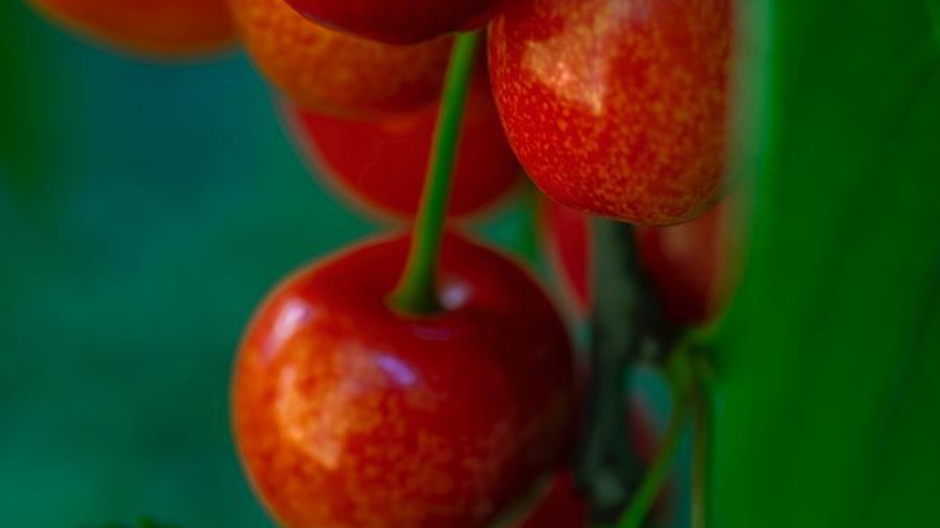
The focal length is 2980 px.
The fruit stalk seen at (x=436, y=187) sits 22.2 centimetres from the camera.
